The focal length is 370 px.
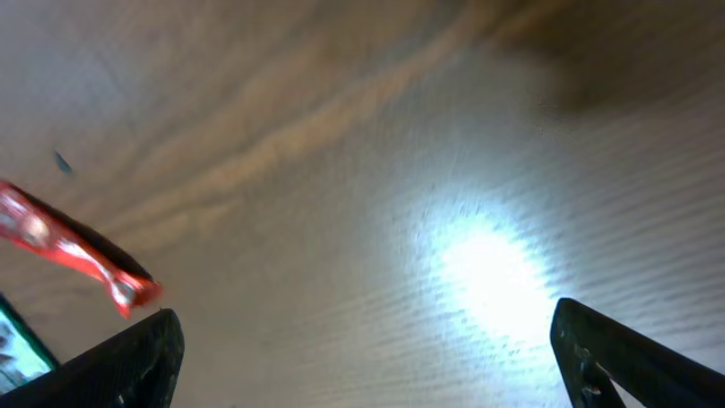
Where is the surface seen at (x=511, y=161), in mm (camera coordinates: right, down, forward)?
(62, -17, 148)

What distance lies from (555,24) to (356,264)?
135mm

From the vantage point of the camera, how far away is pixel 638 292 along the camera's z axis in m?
0.151

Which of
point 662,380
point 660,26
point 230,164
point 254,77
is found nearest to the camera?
point 662,380

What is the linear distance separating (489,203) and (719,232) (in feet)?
0.265

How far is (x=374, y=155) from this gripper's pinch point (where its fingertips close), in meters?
0.091

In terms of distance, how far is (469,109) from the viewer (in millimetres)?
146

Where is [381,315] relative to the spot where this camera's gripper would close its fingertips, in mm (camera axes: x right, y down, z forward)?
(12, 27, 106)

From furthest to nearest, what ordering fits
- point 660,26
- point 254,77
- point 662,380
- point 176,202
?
1. point 176,202
2. point 254,77
3. point 660,26
4. point 662,380

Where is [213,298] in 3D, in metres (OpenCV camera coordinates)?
(-0.096, 0.063, 0.242)

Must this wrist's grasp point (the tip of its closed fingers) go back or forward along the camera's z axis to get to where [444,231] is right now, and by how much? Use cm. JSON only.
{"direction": "forward", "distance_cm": 7.5}

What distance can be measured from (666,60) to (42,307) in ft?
1.498

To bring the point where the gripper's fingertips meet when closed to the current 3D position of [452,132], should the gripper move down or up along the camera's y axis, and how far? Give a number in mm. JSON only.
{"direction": "up", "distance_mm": 64}

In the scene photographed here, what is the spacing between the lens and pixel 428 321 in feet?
0.628

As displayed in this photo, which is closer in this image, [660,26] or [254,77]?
[660,26]

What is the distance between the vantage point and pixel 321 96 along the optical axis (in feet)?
0.539

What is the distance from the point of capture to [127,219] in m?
0.240

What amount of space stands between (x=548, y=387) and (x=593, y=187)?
10.6cm

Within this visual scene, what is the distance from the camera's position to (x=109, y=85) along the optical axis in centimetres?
20.2

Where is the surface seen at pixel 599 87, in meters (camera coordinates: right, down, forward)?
(0.085, -0.041, 0.129)

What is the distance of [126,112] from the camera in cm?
20.6

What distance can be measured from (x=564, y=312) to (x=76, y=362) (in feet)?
0.345

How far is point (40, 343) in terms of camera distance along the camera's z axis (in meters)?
0.348

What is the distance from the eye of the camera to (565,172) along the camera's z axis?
0.143m

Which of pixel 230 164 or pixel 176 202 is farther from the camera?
pixel 176 202

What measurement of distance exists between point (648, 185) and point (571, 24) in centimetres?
6.6

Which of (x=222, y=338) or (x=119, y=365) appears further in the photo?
(x=222, y=338)
